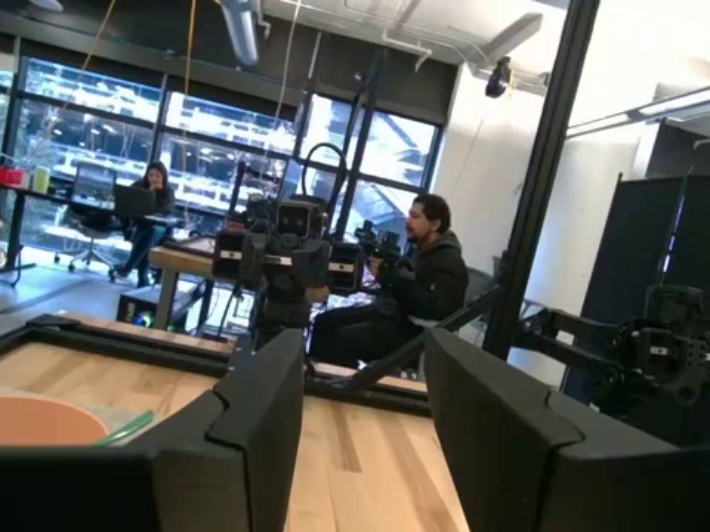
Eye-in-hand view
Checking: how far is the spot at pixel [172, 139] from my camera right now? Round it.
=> Approximately 4.2 m
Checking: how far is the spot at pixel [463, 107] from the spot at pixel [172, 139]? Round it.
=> Approximately 2.6 m
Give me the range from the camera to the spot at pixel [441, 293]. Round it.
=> Approximately 2.2 m
